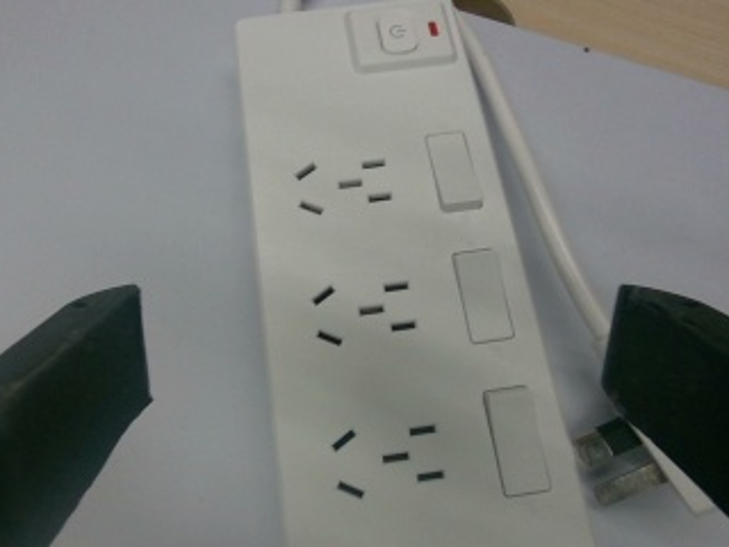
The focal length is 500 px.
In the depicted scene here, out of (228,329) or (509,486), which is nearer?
(509,486)

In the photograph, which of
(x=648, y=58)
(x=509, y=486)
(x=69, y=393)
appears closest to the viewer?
(x=69, y=393)

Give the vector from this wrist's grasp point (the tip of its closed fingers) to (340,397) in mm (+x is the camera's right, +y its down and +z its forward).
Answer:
(-8, 31, 36)

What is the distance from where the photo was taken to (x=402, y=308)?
0.517 feet

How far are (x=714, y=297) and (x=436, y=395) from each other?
0.119 meters

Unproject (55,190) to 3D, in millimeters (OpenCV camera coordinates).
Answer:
(-124, -33, 189)

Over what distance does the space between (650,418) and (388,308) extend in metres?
0.082

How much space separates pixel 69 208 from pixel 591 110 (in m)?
0.216

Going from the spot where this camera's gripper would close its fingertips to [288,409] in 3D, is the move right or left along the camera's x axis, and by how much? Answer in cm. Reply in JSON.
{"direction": "left", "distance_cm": 2.3}

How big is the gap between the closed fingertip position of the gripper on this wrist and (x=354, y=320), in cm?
4.4

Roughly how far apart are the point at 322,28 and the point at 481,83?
67 millimetres

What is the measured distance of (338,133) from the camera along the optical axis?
17.4 cm

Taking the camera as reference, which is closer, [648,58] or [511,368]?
[511,368]

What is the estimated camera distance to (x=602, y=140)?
208mm

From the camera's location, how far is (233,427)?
0.168 metres

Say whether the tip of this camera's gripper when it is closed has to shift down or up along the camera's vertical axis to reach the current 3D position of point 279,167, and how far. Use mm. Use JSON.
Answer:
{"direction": "up", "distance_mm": 43}

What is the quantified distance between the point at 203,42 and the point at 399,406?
17.5cm

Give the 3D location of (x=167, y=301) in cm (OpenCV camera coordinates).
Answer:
(-7.3, 1.1, 17.9)

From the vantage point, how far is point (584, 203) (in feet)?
0.655

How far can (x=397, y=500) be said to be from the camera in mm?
142

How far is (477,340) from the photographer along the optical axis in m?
0.156

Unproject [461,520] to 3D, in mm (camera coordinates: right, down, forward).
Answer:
(27, 70, 141)

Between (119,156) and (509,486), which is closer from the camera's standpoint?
(509,486)

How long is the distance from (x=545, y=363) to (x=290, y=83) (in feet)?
0.424

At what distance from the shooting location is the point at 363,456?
14.5 cm

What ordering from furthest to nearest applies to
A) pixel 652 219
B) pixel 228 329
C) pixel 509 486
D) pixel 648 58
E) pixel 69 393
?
pixel 648 58, pixel 652 219, pixel 228 329, pixel 509 486, pixel 69 393

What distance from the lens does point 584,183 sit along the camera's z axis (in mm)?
202
